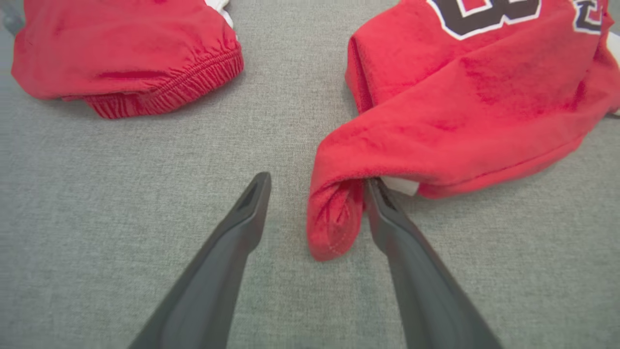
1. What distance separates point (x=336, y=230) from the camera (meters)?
0.103 m
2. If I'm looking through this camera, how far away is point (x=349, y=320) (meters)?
0.113 m
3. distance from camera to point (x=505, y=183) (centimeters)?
13.8 cm
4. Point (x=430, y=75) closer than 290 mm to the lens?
yes
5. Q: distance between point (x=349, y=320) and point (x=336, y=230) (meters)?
0.048 m
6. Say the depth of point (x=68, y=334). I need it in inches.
4.3 in
